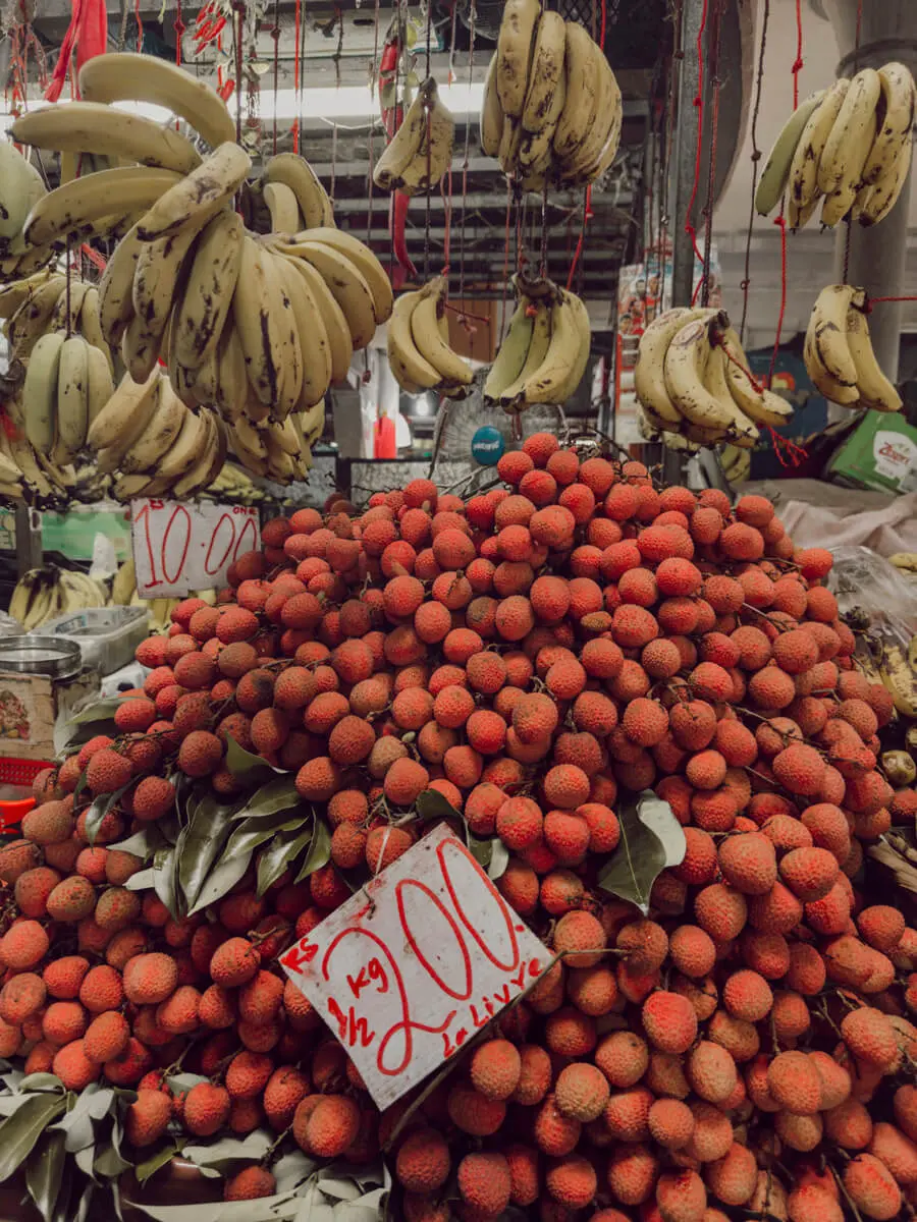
Work out how far the bunch of small bananas at x=239, y=304 is from the ripe banana bunch at x=702, y=380. Report lengths in cm. Round it.
46 centimetres

I want to know how far the price tag card at x=415, y=963 is from the spot at x=511, y=529. Report lengths in cm. Round it.
30 centimetres

What's the range from the camera to the ripe banana bunch at x=702, y=380, in cm? Round it.
86 centimetres

Please report the distance between the lens and the spot at x=108, y=912. Report lengths in cm. Round it.
60 centimetres

Estimate the distance that separates the spot at x=122, y=841 and the spot at x=108, y=912. Report lengths in cm. Round it.
5 centimetres

